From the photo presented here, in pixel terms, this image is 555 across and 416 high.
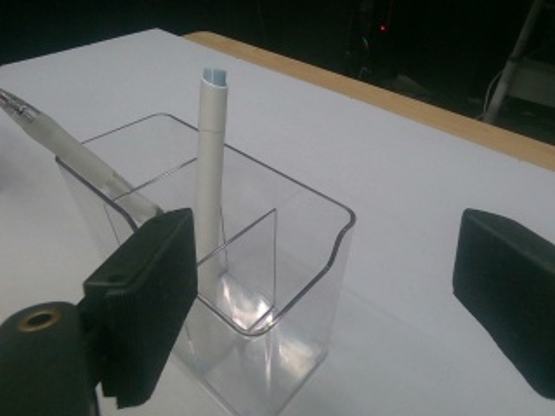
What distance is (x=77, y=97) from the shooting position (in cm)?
44.4

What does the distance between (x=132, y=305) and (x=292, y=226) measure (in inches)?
4.68

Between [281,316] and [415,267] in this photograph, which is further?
[415,267]

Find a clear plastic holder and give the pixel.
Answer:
(281, 260)

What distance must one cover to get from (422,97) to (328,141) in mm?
1829

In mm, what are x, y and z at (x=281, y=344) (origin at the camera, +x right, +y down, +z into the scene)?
(2, 50, 137)

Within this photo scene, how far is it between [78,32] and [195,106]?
2.765 feet

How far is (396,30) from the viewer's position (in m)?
1.94

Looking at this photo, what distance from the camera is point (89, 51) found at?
1.853ft

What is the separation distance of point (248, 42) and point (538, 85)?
3.848ft

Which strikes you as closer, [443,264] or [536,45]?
[443,264]

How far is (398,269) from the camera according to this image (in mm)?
258

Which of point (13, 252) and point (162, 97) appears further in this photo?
point (162, 97)

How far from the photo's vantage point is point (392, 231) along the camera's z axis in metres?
0.28

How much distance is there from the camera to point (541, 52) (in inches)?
62.48

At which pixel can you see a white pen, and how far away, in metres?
[210,163], 0.178 metres

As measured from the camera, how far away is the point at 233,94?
463mm

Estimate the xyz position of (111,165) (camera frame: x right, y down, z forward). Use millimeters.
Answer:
(-83, -22, 191)

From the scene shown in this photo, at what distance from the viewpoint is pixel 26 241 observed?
10.53 inches

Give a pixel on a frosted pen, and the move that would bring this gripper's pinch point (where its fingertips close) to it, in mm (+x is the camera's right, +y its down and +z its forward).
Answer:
(73,151), offset (-101, -31, 55)
